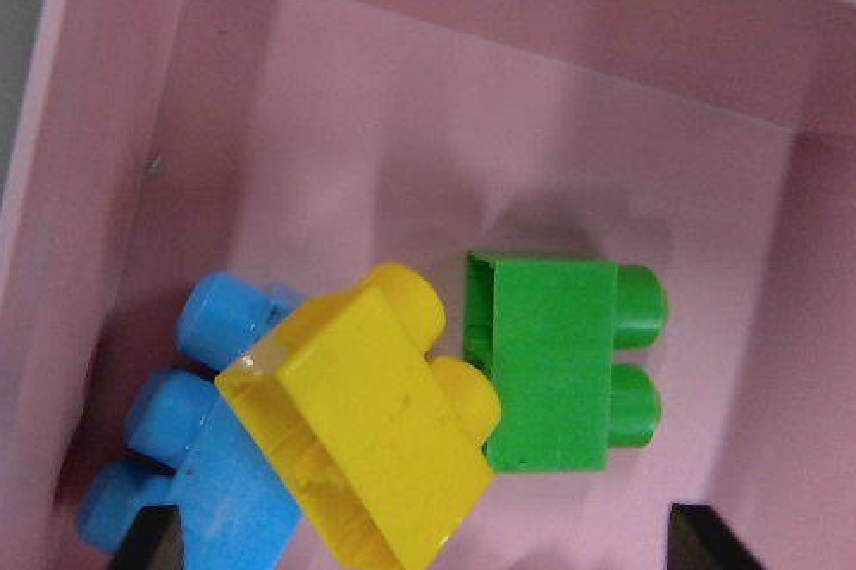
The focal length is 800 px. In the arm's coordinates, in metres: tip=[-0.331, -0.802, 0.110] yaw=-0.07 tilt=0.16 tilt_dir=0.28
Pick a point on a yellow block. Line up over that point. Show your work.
Yellow block: at (371, 433)
Going straight down, the gripper lands at: (410, 475)
Error right in the image ≈ -0.009 m
Error up in the image ≈ 0.011 m
Image right, in the arm's axes = (cos(yaw), sin(yaw)) = (cos(-0.07), sin(-0.07)) = (0.998, -0.070)
Image up, in the arm's axes = (-sin(yaw), cos(yaw)) = (0.070, 0.998)
Move = error right * image right + error up * image up = -0.009 * (0.998, -0.070) + 0.011 * (0.070, 0.998) = (-0.008, 0.012) m
Target = tip + move = (-0.331, -0.802) + (-0.008, 0.012) = (-0.339, -0.790) m
Distance to move = sqrt((-0.008)^2 + 0.012^2) = 0.014 m
Lined up before the move (within 0.02 m)? 0.014 < 0.02, so yes
